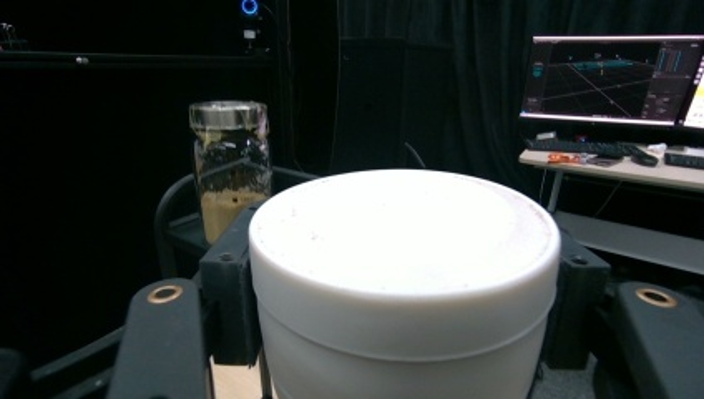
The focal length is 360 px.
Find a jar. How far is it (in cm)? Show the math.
Position in the image: (228, 122)
Edges: (194, 174), (270, 166)
Apparent size = sqrt((270 - 194)**2 + (174 - 166)**2) = 76 px
Actual size ~ 5.4 cm
Distance from the camera = focal length * actual size / apparent size = 360 * 5.4 / 76 = 25.6 cm
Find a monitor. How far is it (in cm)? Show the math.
Position in the image: (601, 78)
Edges: (611, 37), (611, 123)
Apparent size = 123 - 37 = 86 px
Actual size ~ 34.8 cm
Distance from the camera = focal length * actual size / apparent size = 360 * 34.8 / 86 = 145.7 cm
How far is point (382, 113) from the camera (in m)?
1.642
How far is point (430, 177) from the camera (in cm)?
9.5
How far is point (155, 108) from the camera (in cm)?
115.5
